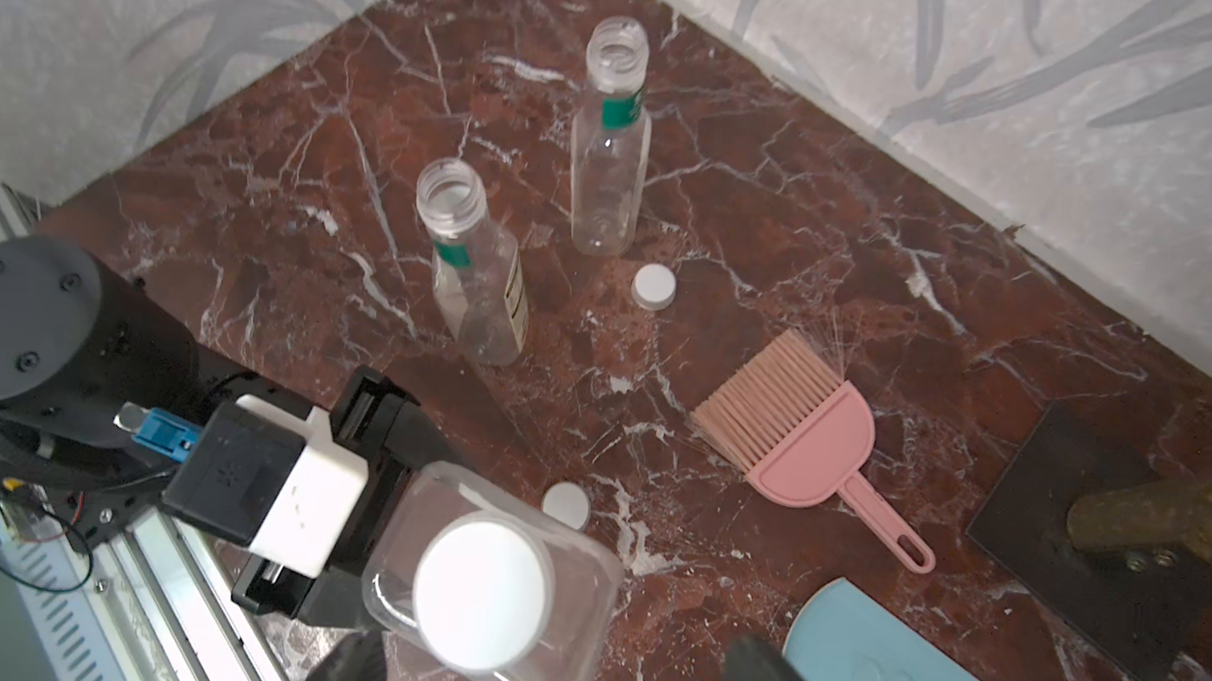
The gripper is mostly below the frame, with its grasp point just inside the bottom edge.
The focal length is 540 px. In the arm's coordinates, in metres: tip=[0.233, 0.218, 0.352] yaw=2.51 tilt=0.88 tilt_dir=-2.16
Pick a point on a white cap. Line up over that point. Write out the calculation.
White cap: at (484, 572)
Where the gripper would land: (564, 635)
Offset right in the image ≈ -0.021 m
Offset up in the image ≈ 0.015 m
Image right, in the arm's axes = (cos(yaw), sin(yaw)) = (cos(2.51), sin(2.51)) = (-0.807, 0.590)
Image up, in the arm's axes = (-sin(yaw), cos(yaw)) = (-0.590, -0.807)
Move = offset right * image right + offset up * image up = -0.021 * (-0.807, 0.590) + 0.015 * (-0.590, -0.807) = (0.008, -0.024) m
Goal = tip + move = (0.233, 0.218) + (0.008, -0.024) = (0.241, 0.194) m
Length of the move = sqrt(0.008^2 + (-0.024)^2) = 0.025 m
Lined up before the move (within 0.02 m)? 0.025 >= 0.02, so no
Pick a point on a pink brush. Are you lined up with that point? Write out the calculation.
Pink brush: at (789, 418)
Where the gripper would land: (564, 635)
Offset right in the image ≈ 0.184 m
Offset up in the image ≈ 0.145 m
Image right, in the arm's axes = (cos(yaw), sin(yaw)) = (cos(2.51), sin(2.51)) = (-0.807, 0.590)
Image up, in the arm's axes = (-sin(yaw), cos(yaw)) = (-0.590, -0.807)
Move = offset right * image right + offset up * image up = 0.184 * (-0.807, 0.590) + 0.145 * (-0.590, -0.807) = (-0.234, -0.008) m
Goal = tip + move = (0.233, 0.218) + (-0.234, -0.008) = (-0.001, 0.210) m
Length of the move = sqrt((-0.234)^2 + (-0.008)^2) = 0.234 m
Lined up (within 0.02 m)? 0.234 >= 0.02, so no
